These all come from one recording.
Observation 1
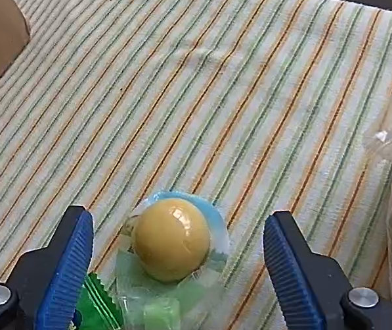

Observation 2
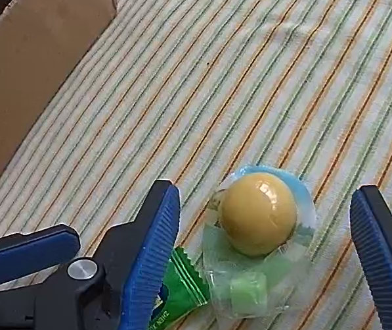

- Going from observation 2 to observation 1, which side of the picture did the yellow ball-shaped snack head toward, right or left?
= left
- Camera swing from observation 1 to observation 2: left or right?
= left
